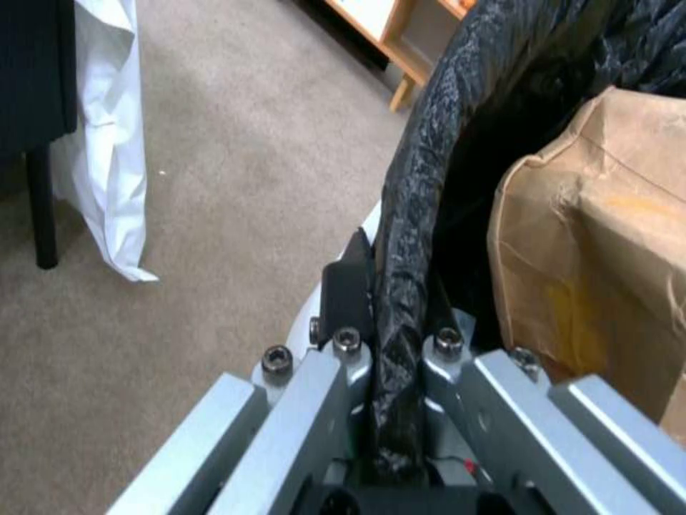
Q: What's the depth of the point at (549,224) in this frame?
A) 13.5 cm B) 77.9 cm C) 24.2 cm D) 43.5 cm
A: A
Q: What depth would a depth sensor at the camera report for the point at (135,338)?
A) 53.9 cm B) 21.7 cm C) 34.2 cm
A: A
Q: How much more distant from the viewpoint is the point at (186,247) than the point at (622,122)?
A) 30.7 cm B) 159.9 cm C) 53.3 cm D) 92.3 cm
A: C
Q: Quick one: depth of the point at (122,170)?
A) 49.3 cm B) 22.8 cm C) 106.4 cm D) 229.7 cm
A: A
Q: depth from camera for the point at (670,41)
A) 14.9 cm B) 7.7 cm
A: A
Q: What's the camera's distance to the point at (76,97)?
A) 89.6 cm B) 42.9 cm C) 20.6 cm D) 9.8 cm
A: B
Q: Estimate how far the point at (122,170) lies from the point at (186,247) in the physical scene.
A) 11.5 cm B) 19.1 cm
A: B
